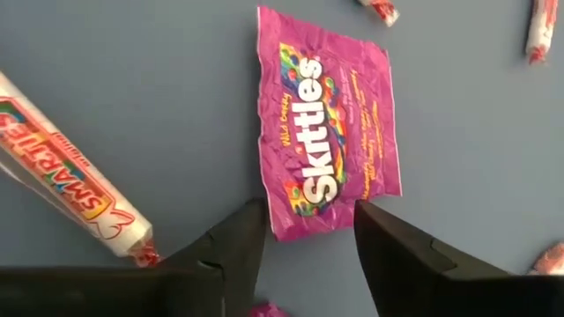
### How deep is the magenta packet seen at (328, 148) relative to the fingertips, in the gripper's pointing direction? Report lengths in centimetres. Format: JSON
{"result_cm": 1.3}

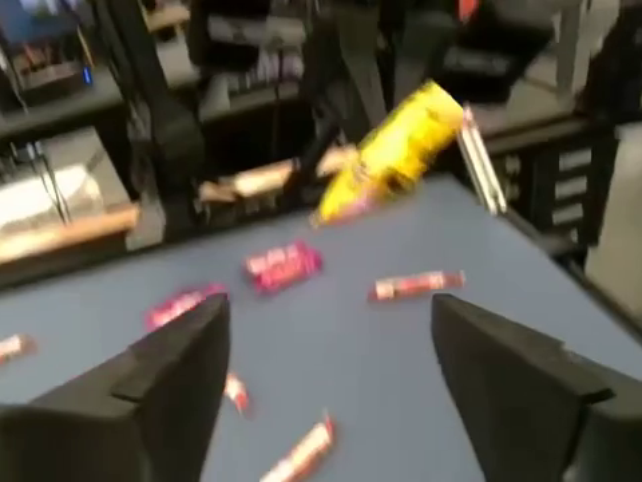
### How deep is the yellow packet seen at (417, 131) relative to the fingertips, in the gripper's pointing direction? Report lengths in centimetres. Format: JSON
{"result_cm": 5.8}

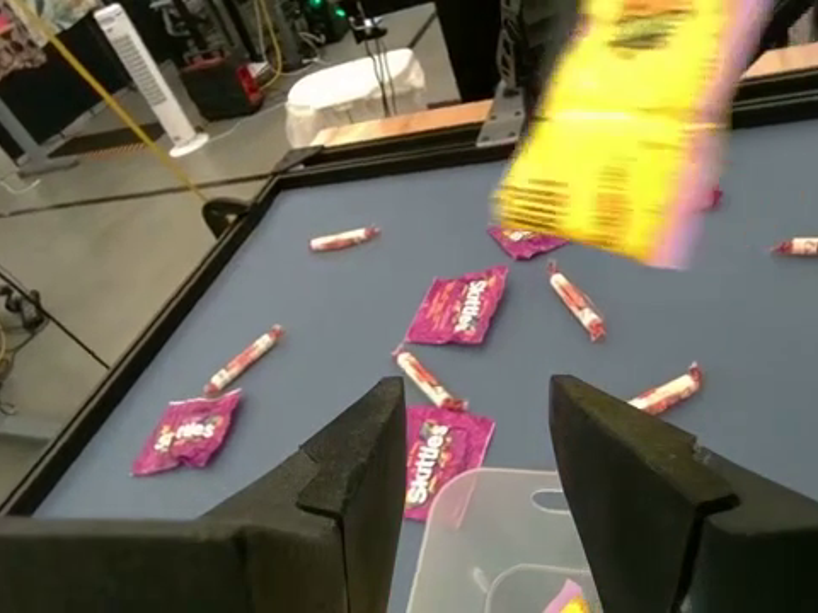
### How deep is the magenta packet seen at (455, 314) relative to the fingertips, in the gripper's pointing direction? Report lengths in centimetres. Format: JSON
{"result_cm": 33.3}

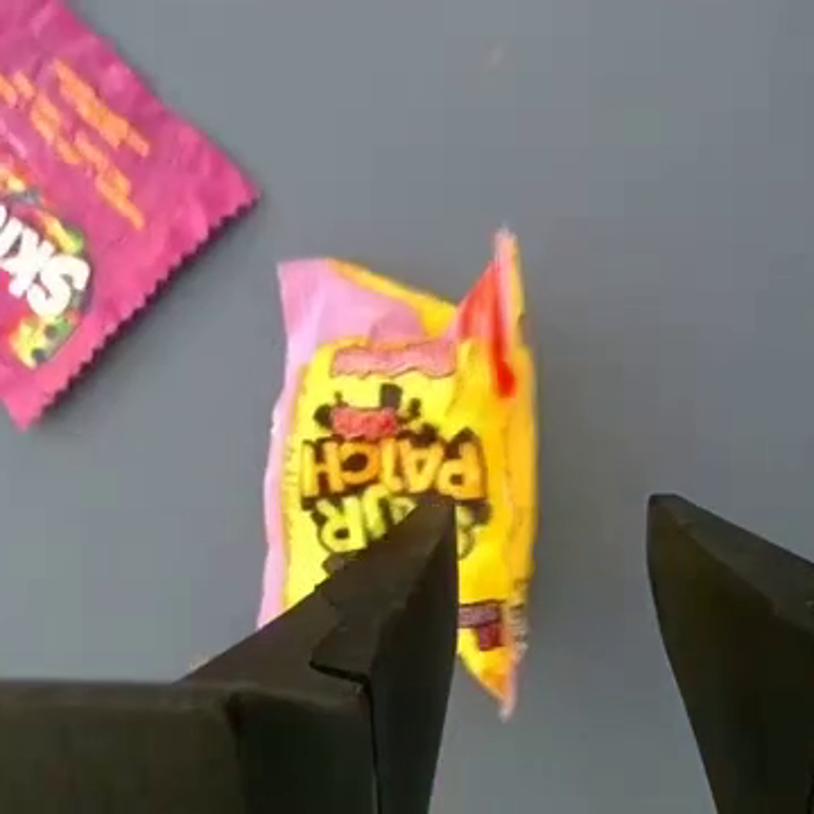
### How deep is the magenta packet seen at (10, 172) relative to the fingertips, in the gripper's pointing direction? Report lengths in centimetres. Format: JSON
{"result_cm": 7.3}

